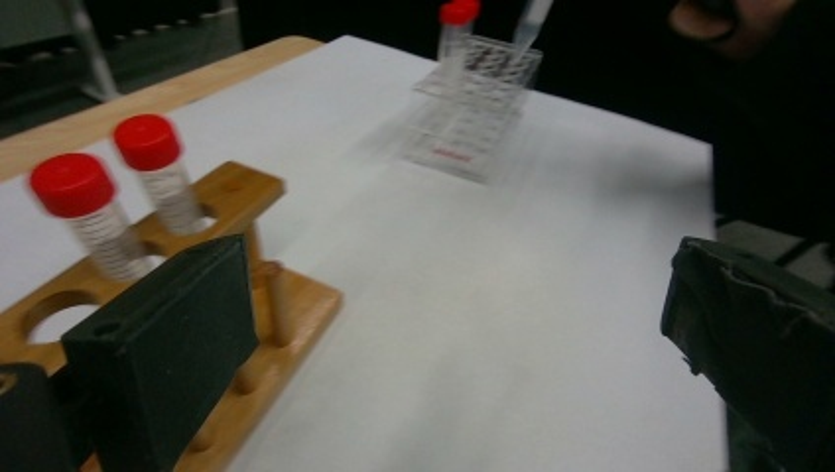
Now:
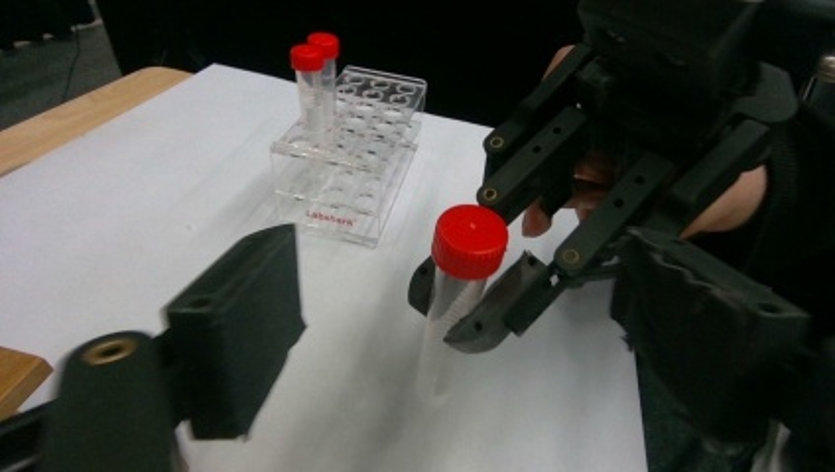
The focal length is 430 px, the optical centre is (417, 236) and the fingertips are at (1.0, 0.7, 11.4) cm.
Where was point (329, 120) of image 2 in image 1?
[460, 72]
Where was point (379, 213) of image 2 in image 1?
[494, 152]
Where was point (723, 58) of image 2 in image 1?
out of view
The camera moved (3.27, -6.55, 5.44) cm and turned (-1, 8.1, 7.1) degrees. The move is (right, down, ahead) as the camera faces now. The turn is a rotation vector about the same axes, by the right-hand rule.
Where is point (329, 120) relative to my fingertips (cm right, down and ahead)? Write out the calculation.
Same point in image 1: (460, 72)
Lens distortion: small
Without the rotation = (460, 72) rotated by (1, -8.1, -7.1) degrees = (378, 63)
Disparity in y = 63 - 120 = -57 px
Pixels from centre = 63 - 236 = -173 px
Depth = (focal length × move down - pixels from centre × move ahead) / disparity = (430 × (-6.55) - (-173) × 5.44) / (-57) = (-2816.5 - (-941.12)) / (-57) = -1875.38 / (-57) = 32.9 cm
Right of the camera = (x - centre x) × depth / focal length = (329 - 417) × 32.9 / 430 = -6.7 cm
Down from the camera = (y - centre y) × depth / focal length = (120 - 236) × 32.9 / 430 = -8.9 cm
From the fingertips = (right, down, depth) - fingertips = (-6.7, -8.9, 32.9) - (1.0, 0.7, 11.4) = (-7.7, -9.6, 21.5) cm
Between the fingers? no
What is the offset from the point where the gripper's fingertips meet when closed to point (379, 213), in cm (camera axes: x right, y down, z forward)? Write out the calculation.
Same point in image 1: (494, 152)
Lens distortion: small
Without the rotation = (494, 152) rotated by (1, -8.1, -7.1) degrees = (421, 140)
Disparity in y = 140 - 213 = -73 px
Pixels from centre = 140 - 236 = -96 px
Depth = (focal length × move down - pixels from centre × move ahead) / disparity = (430 × (-6.55) - (-96) × 5.44) / (-73) = (-2816.5 - (-522.24)) / (-73) = -2294.26 / (-73) = 31.4 cm
Right of the camera = (x - centre x) × depth / focal length = (379 - 417) × 31.4 / 430 = -2.8 cm
Down from the camera = (y - centre y) × depth / focal length = (213 - 236) × 31.4 / 430 = -1.7 cm
From the fingertips = (right, down, depth) - fingertips = (-2.8, -1.7, 31.4) - (1.0, 0.7, 11.4) = (-3.8, -2.4, 20.0) cm
Between the fingers? no
